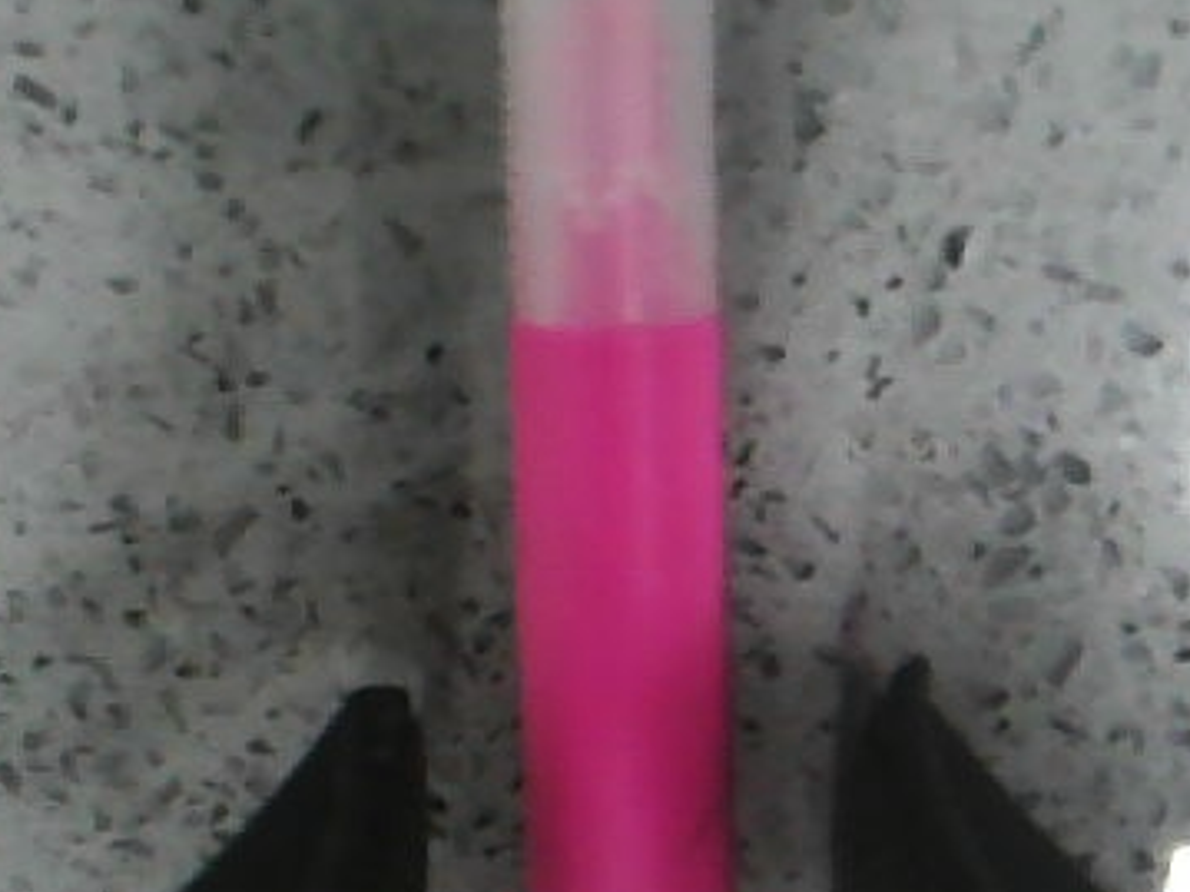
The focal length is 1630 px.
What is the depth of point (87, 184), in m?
0.131
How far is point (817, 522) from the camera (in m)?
0.126
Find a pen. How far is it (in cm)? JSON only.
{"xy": [628, 578], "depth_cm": 11.5}
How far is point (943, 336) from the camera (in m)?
0.122
